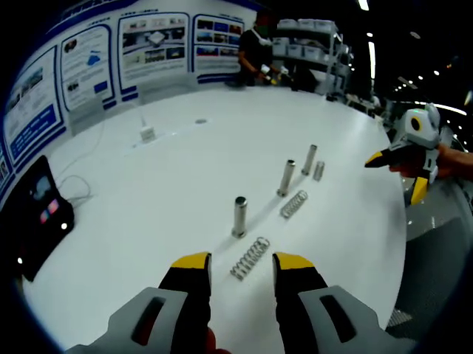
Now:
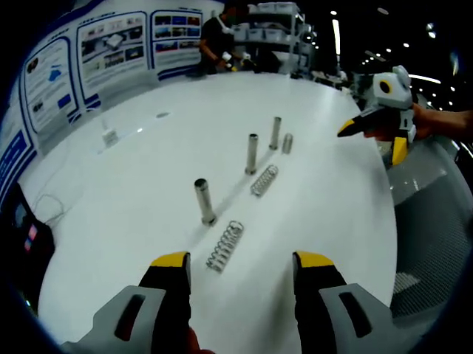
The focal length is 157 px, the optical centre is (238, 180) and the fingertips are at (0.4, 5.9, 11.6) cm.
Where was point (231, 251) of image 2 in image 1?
[255, 263]
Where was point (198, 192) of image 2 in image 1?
[237, 208]
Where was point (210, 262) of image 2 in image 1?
[233, 270]
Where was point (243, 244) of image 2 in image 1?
[266, 259]
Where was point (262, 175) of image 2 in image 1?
[293, 199]
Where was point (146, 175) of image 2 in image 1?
[182, 180]
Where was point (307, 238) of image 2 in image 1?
[322, 262]
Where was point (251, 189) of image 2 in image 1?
[281, 210]
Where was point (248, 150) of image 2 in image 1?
[284, 175]
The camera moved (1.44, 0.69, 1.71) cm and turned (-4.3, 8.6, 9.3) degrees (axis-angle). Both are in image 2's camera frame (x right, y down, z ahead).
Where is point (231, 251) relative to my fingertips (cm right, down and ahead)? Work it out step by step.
Match in image 1: (255, 263)
Lens distortion: too large to triangulate
Depth by eye ≈ 14.2 cm
Right of the camera ≈ -0.7 cm
Down from the camera ≈ 6.9 cm
From the fingertips = (right, down, depth) - fingertips = (-0.7, 6.9, 14.2) - (0.4, 5.9, 11.6) = (-1.1, 1.0, 2.6) cm
If I closed now, would that point be between the fingertips? no
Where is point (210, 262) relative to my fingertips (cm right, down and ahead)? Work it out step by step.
Match in image 1: (233, 270)
Lens distortion: too large to triangulate
Depth by eye ≈ 12.7 cm
Right of the camera ≈ -2.6 cm
Down from the camera ≈ 7.5 cm
From the fingertips = (right, down, depth) - fingertips = (-2.6, 7.5, 12.7) - (0.4, 5.9, 11.6) = (-3.0, 1.6, 1.1) cm
If I closed now, would that point be between the fingertips? maybe
